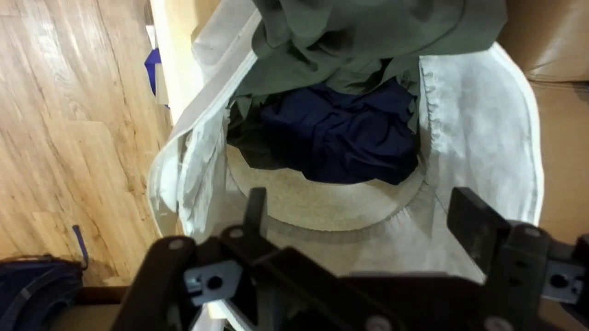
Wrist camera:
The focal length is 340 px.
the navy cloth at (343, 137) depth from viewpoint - 0.562 m
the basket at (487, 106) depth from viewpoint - 0.290 m
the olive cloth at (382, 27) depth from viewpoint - 0.221 m
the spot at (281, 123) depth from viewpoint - 0.526 m
